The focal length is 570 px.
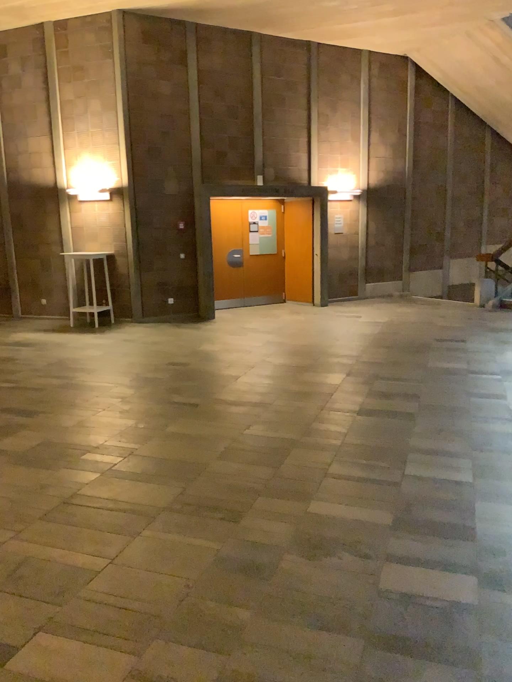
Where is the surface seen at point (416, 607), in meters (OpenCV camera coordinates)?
(0.65, 1.10, 2.28)

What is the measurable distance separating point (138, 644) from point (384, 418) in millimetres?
2840

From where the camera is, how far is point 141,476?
3529mm

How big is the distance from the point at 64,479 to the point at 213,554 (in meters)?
1.29

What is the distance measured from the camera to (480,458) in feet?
12.1

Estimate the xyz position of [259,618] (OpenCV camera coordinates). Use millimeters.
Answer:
(15, 1122, 2238)

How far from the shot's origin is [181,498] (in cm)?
325

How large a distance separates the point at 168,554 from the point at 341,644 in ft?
3.11

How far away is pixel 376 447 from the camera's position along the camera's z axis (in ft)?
12.9

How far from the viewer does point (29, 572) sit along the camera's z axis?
8.41 ft

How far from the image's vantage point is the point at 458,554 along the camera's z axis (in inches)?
104

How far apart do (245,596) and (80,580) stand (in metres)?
0.74

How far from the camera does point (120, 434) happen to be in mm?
4250

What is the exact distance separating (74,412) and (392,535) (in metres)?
2.93

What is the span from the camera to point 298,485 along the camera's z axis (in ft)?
11.1

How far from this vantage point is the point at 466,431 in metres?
4.17

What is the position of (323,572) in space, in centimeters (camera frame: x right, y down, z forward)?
(30, 106, 252)
